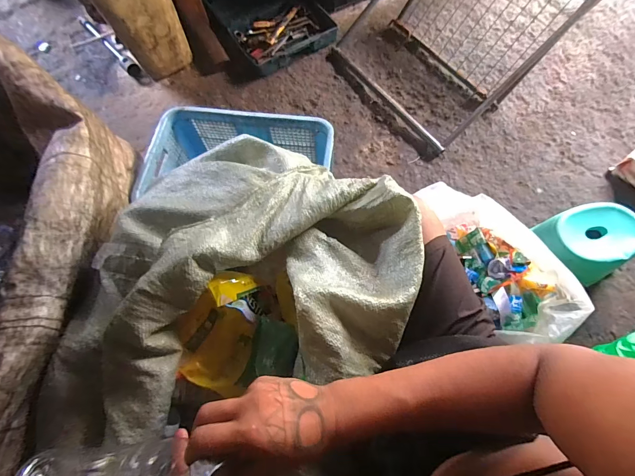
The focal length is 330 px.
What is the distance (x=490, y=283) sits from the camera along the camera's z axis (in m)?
0.821

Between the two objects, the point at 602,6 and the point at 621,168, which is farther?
the point at 602,6

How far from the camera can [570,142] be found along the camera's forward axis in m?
1.215

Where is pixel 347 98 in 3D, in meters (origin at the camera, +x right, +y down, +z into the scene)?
(0.132, -0.596, 1.392)

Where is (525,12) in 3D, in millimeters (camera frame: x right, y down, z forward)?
(825, -891, 1249)

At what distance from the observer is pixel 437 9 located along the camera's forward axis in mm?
1445

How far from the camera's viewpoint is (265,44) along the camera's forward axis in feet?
4.610

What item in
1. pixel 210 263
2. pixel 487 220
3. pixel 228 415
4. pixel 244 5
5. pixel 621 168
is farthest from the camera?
pixel 244 5

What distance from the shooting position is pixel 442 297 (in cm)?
50.4

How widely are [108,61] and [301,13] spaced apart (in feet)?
2.873

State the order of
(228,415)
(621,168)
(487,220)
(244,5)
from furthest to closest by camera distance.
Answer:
(244,5) > (621,168) > (487,220) > (228,415)

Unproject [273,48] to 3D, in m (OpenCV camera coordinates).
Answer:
(-0.184, -0.811, 1.407)

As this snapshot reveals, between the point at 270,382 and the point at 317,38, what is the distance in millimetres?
1492

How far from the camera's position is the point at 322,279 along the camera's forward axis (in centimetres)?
48.9

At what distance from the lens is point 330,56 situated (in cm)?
144.3

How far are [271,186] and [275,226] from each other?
0.291 ft

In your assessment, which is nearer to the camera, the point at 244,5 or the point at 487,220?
the point at 487,220

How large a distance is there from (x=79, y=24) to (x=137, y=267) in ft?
5.246

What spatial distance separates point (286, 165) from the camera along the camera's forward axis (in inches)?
25.07

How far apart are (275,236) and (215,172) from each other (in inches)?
7.66

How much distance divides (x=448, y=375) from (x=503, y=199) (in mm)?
1036

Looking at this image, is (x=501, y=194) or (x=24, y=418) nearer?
(x=24, y=418)

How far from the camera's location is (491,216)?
86.4 centimetres
